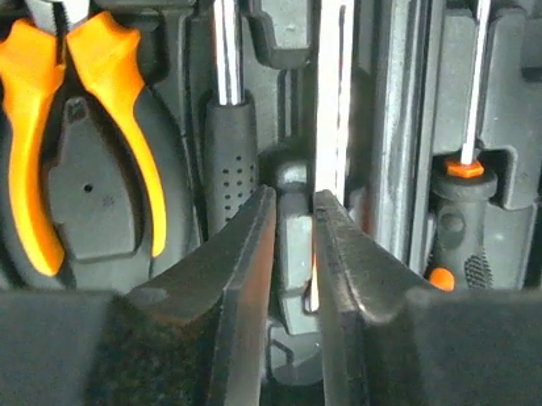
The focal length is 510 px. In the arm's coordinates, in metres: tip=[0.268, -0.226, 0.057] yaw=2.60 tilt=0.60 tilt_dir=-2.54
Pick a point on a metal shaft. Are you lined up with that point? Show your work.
Metal shaft: at (337, 75)
Spot straight below the gripper: (273, 166)
Gap right in the picture: about 0.020 m
Gap up in the picture: about 0.031 m
Picture right, in the arm's axes = (cos(yaw), sin(yaw)) = (cos(2.60), sin(2.60)) = (-0.857, 0.516)
Picture up, in the arm's axes = (-sin(yaw), cos(yaw)) = (-0.516, -0.857)
Move = gap right * picture right + gap up * picture up = 0.020 * (-0.857, 0.516) + 0.031 * (-0.516, -0.857) = (-0.033, -0.016) m
Target = tip + move = (0.268, -0.226) + (-0.033, -0.016) = (0.235, -0.242) m
Length of the move = sqrt((-0.033)^2 + (-0.016)^2) = 0.037 m
Lined up (within 0.02 m)? 0.037 >= 0.02, so no
